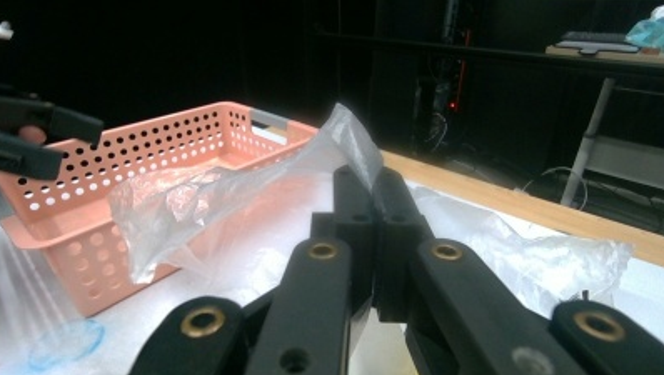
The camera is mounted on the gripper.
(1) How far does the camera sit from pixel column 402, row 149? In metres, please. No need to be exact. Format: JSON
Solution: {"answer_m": 1.79}
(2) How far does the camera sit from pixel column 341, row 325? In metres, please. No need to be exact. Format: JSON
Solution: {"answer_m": 0.05}
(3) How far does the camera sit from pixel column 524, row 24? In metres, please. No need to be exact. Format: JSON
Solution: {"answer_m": 1.68}
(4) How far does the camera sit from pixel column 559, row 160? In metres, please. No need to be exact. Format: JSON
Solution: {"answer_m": 1.55}
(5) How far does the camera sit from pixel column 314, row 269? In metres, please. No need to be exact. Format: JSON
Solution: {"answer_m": 0.07}
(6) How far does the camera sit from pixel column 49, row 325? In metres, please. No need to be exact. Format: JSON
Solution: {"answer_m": 0.29}
